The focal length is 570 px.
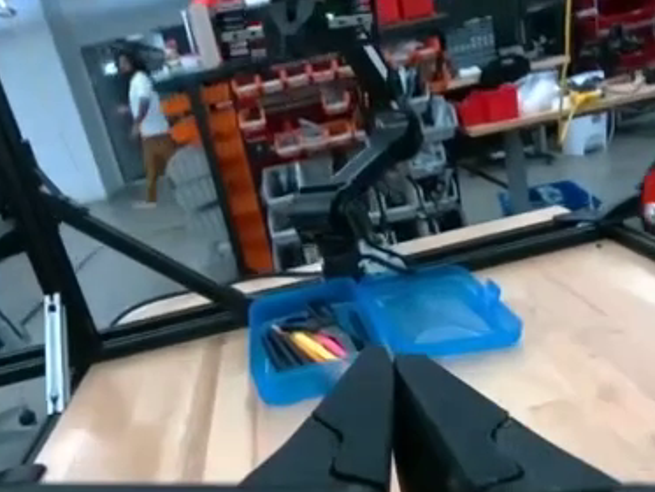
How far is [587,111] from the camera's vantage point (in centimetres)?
230.3

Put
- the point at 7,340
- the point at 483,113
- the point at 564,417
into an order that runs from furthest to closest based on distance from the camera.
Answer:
the point at 483,113 > the point at 7,340 > the point at 564,417

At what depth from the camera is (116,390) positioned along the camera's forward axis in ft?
2.18

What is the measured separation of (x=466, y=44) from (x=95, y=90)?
323.0 centimetres

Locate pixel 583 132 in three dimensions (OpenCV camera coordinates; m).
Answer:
(2.008, -0.884, 4.482)

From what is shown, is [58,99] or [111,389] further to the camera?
[58,99]

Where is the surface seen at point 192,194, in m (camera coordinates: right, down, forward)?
(-0.640, -0.243, 2.724)

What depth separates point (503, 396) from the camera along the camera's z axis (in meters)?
0.49

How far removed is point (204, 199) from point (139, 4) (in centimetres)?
325.4

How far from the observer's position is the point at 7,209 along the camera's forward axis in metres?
0.68

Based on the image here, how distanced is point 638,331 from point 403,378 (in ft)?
1.78

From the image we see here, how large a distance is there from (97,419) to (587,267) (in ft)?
1.97

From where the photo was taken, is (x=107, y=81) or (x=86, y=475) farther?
(x=107, y=81)

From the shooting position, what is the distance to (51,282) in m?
0.71

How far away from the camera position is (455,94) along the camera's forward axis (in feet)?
8.78

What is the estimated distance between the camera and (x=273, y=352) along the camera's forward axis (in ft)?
2.04

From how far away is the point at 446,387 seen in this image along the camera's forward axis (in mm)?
84

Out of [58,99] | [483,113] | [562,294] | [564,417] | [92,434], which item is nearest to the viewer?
[564,417]

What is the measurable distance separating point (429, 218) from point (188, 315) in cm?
172.2

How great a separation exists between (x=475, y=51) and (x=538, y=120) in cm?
251.2

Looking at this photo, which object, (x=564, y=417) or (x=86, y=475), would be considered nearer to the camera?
(x=564, y=417)

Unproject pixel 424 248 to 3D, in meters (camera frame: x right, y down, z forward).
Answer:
(0.147, 0.005, 0.872)

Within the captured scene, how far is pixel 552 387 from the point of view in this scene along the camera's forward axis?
0.49 m
